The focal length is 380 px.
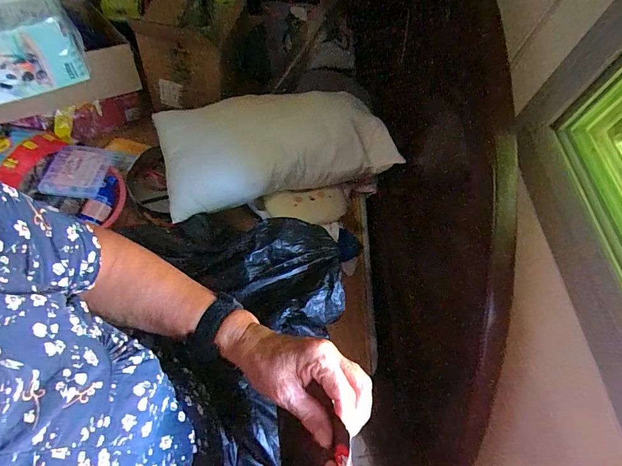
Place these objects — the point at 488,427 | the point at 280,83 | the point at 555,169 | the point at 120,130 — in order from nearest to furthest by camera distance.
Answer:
the point at 555,169, the point at 488,427, the point at 120,130, the point at 280,83

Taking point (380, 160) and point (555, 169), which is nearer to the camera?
point (555, 169)

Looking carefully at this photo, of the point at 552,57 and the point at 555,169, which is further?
the point at 552,57

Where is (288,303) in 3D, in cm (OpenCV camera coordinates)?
(-3.9, 11.9, 64.1)

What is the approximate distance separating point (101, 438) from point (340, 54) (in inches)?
53.66

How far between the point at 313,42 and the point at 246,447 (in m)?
1.27

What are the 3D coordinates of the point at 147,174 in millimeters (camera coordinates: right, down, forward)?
(-496, -178, 1130)

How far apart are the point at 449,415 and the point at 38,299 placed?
3.282 feet

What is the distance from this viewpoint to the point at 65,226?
0.28 m

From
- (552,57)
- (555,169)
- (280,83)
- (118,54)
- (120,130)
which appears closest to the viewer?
(555,169)

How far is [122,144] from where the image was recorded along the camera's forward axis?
3.866ft

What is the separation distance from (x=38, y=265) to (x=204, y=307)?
0.493 ft

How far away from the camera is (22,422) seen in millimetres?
196

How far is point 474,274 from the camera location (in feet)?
3.68

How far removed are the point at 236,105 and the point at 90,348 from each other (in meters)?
0.92

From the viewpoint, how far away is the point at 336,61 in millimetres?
1361

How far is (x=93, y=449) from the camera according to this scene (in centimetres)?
24.1

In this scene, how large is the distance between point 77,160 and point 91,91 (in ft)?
0.70

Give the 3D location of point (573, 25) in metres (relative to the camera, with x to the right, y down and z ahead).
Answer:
(0.490, -0.389, 0.722)

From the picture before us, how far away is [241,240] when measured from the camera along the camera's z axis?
73.5 centimetres

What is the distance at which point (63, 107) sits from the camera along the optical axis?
1044 mm

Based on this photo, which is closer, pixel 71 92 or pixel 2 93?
pixel 2 93

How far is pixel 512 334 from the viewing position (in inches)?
35.41
